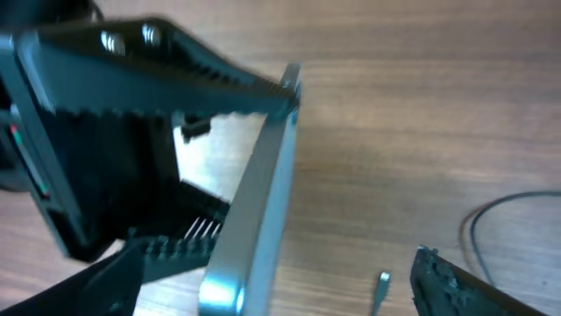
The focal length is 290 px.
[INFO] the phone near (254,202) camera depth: 6.0 cm
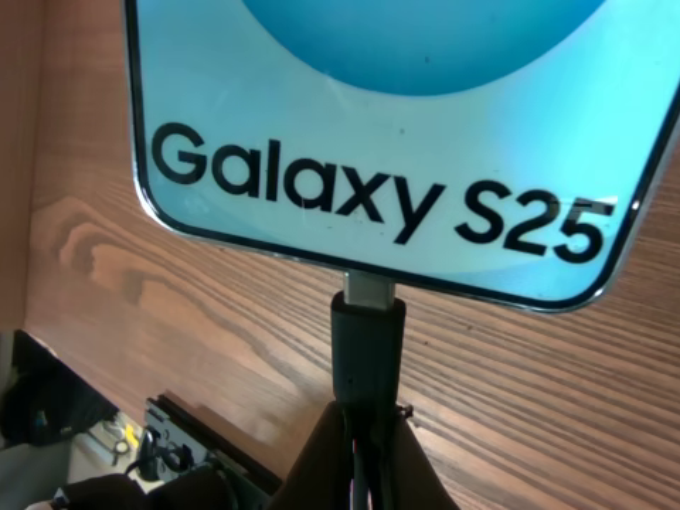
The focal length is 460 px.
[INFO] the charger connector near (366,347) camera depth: 8.2 cm
